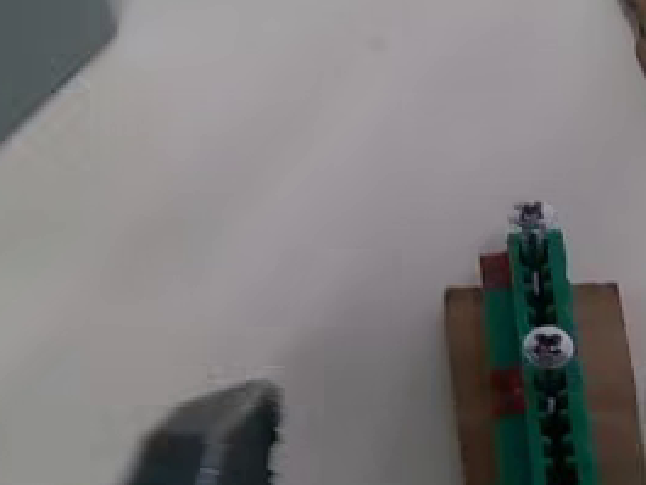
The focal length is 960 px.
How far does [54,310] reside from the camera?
0.156 m

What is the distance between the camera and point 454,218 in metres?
0.157

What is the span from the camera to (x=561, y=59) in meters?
0.175

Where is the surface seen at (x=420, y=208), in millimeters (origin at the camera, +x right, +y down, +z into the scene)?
(16, -5, 158)

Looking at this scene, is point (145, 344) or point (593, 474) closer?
point (593, 474)

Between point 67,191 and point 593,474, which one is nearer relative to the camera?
point 593,474

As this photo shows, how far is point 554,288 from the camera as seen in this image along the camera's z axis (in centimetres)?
12.7

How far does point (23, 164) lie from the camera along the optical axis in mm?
174

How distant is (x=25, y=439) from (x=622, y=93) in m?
0.115

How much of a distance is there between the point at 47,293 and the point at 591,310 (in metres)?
0.086

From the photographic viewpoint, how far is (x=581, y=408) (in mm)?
118

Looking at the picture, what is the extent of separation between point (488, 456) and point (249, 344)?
4.1 cm

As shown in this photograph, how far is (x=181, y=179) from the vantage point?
16.8 centimetres

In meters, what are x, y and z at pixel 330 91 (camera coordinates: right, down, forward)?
(0.002, -0.027, 0.175)

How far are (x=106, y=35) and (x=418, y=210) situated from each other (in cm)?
7.1

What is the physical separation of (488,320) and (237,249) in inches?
1.78

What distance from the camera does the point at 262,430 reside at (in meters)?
0.094

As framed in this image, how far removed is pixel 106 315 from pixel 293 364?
3.2 centimetres

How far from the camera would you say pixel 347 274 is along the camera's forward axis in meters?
0.152

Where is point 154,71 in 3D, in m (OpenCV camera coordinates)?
(-0.031, -0.031, 0.183)

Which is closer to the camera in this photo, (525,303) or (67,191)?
(525,303)
